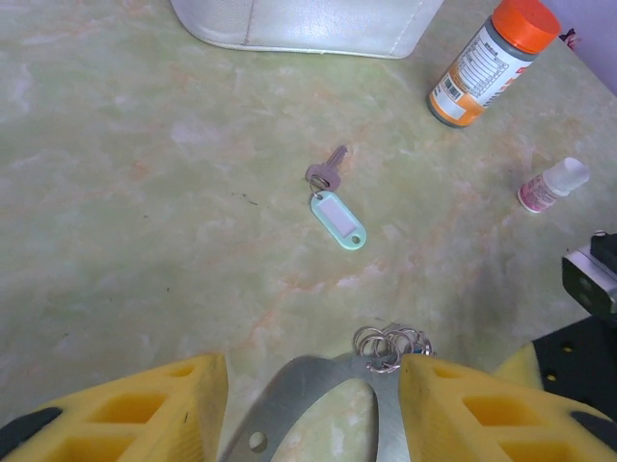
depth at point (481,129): 39.0cm
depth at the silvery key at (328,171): 28.6cm
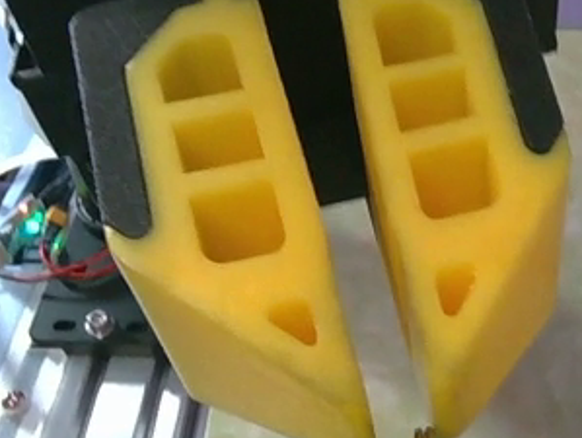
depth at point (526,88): 10.0cm
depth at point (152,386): 37.0cm
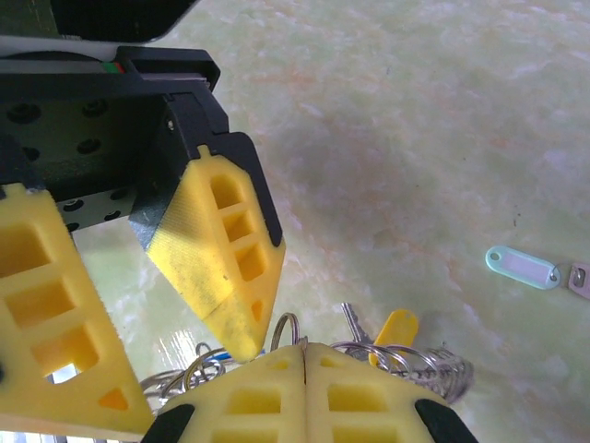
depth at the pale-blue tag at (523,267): 26.1cm
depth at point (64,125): 9.3cm
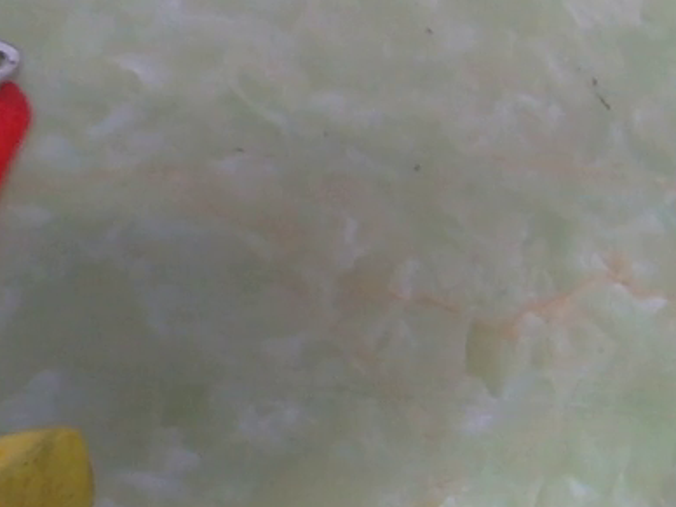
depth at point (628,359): 20.3cm
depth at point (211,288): 17.2cm
